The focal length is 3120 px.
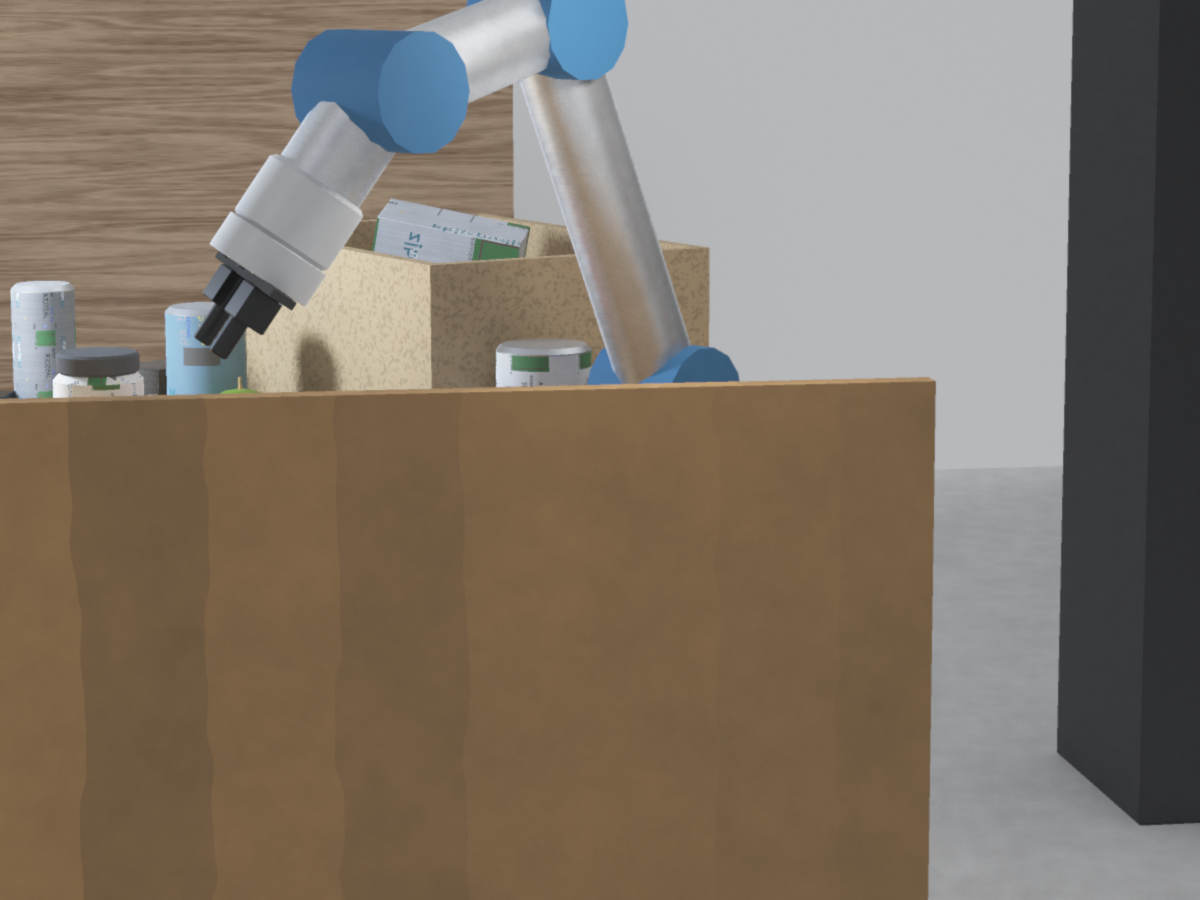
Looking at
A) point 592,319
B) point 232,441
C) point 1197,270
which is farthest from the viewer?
point 1197,270

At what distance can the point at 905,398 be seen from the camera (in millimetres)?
2066

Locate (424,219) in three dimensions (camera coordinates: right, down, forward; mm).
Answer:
(-149, -196, 2654)

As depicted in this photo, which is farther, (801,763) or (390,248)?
(390,248)

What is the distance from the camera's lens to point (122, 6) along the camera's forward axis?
3.986 m

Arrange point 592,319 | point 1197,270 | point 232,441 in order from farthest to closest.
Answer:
point 1197,270, point 592,319, point 232,441

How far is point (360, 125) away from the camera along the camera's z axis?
194.8 cm

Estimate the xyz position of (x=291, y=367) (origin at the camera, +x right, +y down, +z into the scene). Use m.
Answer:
(-0.263, -0.070, 2.659)

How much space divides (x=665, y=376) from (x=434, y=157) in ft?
6.198

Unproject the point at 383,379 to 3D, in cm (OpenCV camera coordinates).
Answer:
(-17.4, -5.7, 251.4)

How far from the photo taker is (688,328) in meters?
2.563

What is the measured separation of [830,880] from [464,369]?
1.839 feet

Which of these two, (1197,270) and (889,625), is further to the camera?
(1197,270)

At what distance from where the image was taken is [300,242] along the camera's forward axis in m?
1.948

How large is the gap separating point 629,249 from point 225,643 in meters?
0.415

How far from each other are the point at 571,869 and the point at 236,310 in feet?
1.455

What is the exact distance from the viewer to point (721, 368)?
89.05 inches

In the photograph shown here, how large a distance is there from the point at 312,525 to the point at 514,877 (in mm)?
275

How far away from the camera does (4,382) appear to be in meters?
4.041

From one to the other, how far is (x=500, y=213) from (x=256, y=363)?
1411 millimetres

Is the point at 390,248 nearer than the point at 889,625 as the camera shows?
No

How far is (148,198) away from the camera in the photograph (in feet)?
13.221

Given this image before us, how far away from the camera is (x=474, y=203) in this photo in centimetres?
409.3
